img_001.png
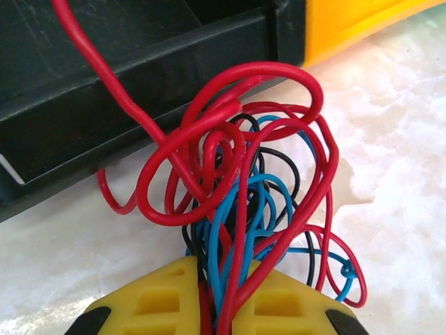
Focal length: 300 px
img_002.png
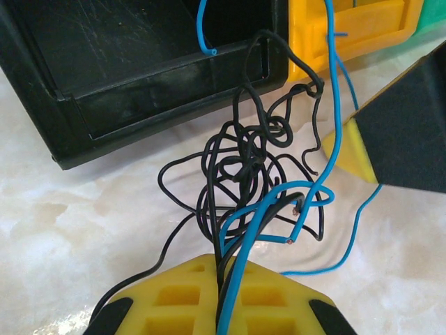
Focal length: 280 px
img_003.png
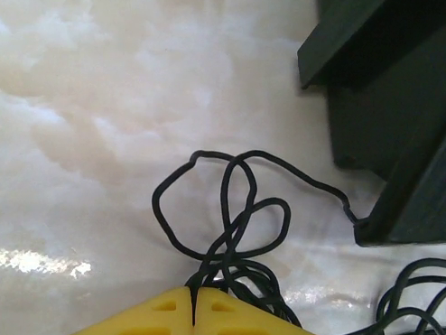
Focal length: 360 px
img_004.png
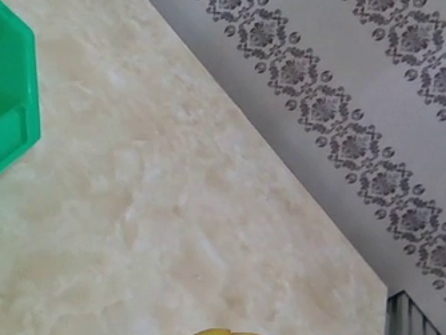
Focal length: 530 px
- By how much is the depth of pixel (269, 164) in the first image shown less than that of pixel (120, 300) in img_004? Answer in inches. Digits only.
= 7.4
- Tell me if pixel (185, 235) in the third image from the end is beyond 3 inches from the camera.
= Yes.
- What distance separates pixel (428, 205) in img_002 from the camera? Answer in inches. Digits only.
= 7.0
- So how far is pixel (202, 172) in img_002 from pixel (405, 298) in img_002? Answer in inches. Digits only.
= 5.1
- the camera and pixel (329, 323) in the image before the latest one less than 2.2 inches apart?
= No.
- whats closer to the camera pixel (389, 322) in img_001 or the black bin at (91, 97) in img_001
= black bin at (91, 97) in img_001
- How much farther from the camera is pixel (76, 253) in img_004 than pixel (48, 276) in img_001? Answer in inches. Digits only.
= 8.6
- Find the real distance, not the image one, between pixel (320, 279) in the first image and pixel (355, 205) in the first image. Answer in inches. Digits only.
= 1.9
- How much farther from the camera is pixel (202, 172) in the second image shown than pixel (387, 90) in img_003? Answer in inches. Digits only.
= 2.2
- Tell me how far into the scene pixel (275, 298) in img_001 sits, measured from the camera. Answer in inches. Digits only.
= 2.8
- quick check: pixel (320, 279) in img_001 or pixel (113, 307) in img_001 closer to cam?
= pixel (113, 307) in img_001
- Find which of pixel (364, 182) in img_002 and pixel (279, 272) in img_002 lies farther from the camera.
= pixel (364, 182) in img_002
